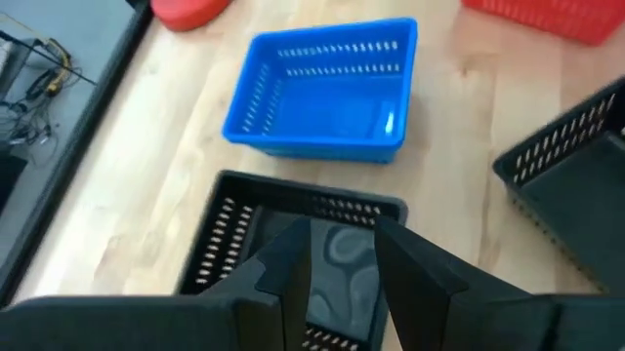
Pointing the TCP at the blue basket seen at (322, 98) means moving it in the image up.
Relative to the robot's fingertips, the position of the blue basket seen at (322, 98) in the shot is higher.
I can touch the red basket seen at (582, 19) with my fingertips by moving 19.8 cm to the right, 8.8 cm up and 17.7 cm forward.
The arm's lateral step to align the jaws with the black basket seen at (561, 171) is 17.1 cm to the right.
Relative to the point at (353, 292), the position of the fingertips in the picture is higher.
